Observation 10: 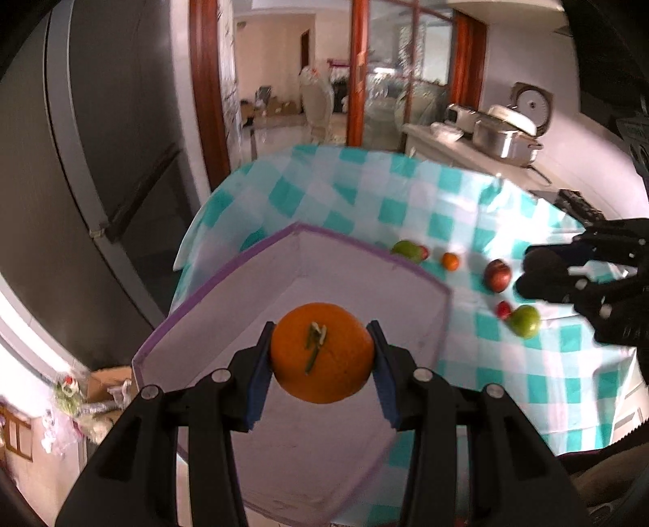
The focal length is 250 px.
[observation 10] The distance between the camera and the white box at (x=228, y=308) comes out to 32cm.
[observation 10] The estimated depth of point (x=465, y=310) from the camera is 40cm.
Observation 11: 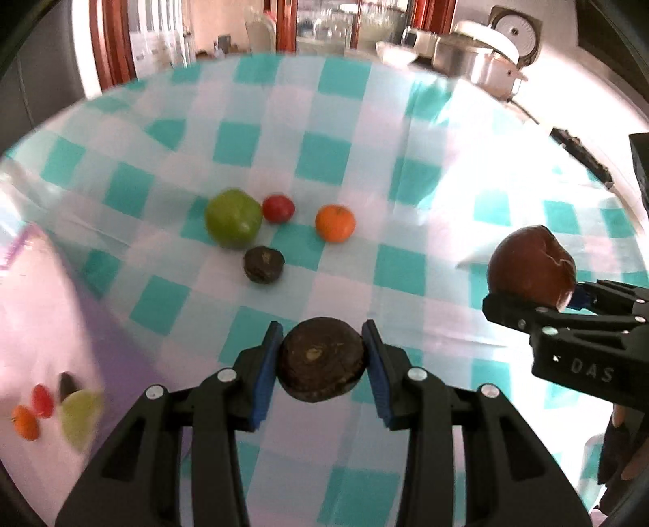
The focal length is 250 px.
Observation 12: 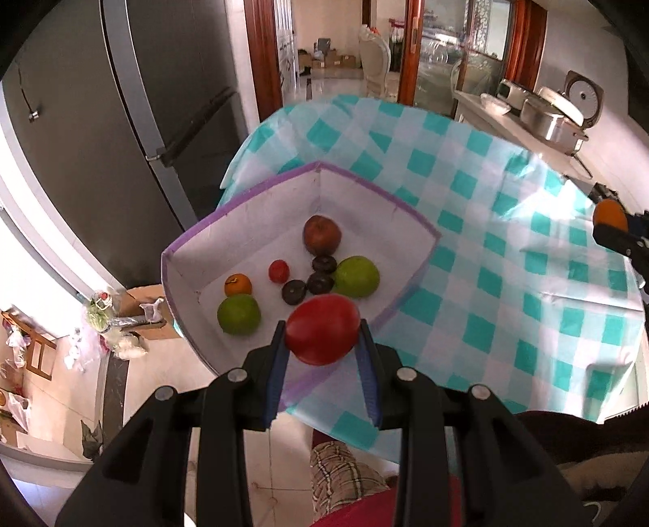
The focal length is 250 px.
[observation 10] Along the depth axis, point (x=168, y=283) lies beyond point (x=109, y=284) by 21cm.
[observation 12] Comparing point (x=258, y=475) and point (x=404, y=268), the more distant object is point (x=258, y=475).
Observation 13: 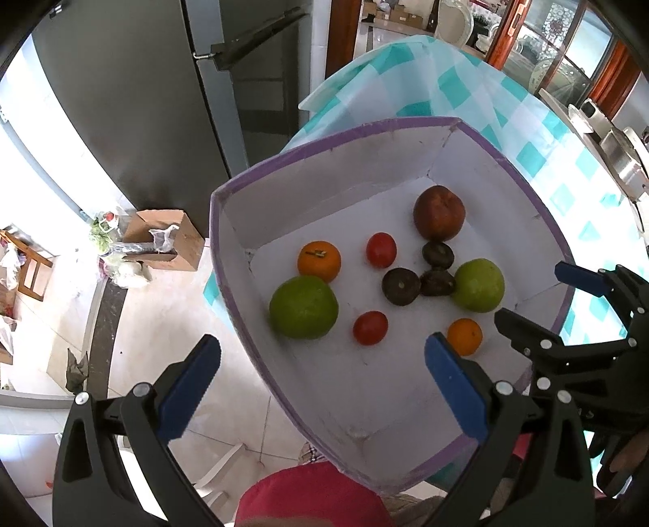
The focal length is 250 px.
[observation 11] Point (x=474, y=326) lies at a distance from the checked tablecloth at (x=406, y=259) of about 10cm.
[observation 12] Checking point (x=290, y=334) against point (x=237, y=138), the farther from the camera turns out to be point (x=237, y=138).
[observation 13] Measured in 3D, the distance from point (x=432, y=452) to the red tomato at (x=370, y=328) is 13cm.
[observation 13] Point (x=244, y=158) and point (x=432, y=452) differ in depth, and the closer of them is point (x=432, y=452).
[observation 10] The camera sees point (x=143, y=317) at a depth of 56cm.
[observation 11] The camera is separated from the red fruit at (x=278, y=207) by 26cm.
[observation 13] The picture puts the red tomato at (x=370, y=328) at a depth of 23cm.
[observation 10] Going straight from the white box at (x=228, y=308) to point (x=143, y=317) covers 46cm.
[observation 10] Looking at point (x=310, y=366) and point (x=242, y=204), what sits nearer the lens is point (x=310, y=366).
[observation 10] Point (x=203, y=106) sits 84cm from the camera.
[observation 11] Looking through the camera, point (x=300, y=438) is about 15cm away.
